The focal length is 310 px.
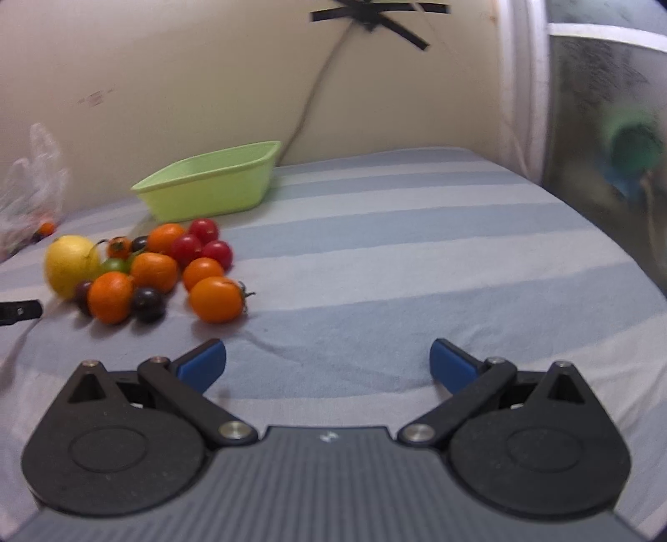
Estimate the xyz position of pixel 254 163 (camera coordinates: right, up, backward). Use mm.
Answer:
(-74, 106, -298)

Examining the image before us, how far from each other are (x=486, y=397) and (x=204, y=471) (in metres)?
0.067

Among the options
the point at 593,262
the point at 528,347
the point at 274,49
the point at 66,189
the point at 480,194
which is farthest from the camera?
the point at 66,189

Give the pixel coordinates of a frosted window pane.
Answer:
[604,124]

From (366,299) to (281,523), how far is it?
161 millimetres

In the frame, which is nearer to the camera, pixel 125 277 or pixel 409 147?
pixel 125 277

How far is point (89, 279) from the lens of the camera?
22.0cm

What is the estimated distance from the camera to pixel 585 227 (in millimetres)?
229

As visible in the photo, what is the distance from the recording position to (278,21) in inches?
14.79

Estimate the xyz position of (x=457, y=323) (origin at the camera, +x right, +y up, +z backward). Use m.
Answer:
(0.074, -0.032, -0.164)

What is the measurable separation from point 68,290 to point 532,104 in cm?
71.8

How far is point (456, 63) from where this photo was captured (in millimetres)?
423

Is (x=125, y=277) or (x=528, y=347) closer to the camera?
(x=528, y=347)

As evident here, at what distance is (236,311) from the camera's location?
18.0 cm

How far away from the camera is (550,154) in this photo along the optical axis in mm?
429

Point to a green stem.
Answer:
(245,294)

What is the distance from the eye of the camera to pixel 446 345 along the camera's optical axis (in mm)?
120

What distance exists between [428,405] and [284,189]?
0.320 metres

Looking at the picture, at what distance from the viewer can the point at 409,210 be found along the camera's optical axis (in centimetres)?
28.5
